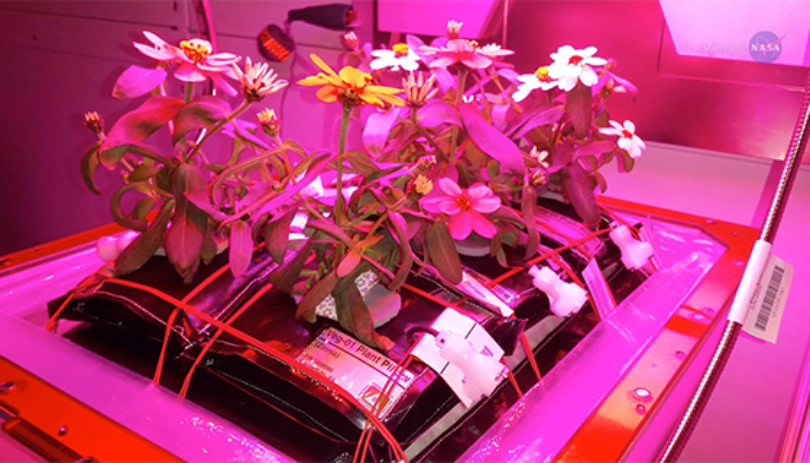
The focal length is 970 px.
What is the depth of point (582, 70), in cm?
68.4
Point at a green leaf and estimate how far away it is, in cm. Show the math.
Pixel: (185, 223)
Opposite edges: (185, 281), (188, 164)
Size in pixels = √((188 − 185)² + (281 − 164)²) = 117 px
True size ≈ 7.4 cm
Distance = focal length × true size / size in pixels = 970 × 7.4 / 117 = 61.4 cm
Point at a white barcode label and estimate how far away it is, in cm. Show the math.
Pixel: (768, 301)
Opposite edges: (758, 337), (781, 259)
Size in pixels = √((781 − 758)² + (337 − 259)²) = 81 px
True size ≈ 5.5 cm
Distance = focal length × true size / size in pixels = 970 × 5.5 / 81 = 65.9 cm
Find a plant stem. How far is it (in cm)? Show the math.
Pixel: (340, 165)
Opposite edges: (337, 224), (344, 106)
Size in pixels = √((344 − 337)² + (224 − 106)²) = 118 px
True size ≈ 7.5 cm
Distance = focal length × true size / size in pixels = 970 × 7.5 / 118 = 61.7 cm
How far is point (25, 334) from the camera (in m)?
0.644
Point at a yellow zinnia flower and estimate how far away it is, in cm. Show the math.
Pixel: (349, 87)
Opposite edges: (298, 81), (404, 102)
Size in pixels = √((404 − 298)² + (102 − 81)²) = 108 px
True size ≈ 6.2 cm
Distance = focal length × true size / size in pixels = 970 × 6.2 / 108 = 55.7 cm
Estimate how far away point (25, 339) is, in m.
0.639
